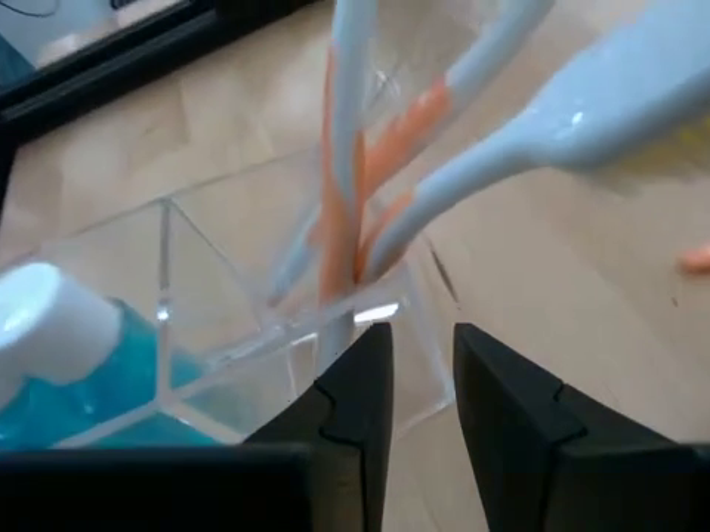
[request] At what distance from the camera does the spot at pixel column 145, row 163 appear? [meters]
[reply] 0.315
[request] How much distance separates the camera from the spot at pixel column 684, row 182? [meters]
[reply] 0.181
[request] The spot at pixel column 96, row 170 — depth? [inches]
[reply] 12.9
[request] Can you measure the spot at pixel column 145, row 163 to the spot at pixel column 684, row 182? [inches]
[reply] 11.7
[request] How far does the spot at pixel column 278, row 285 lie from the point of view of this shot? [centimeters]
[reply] 21.8
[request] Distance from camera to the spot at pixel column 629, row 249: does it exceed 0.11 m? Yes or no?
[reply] Yes
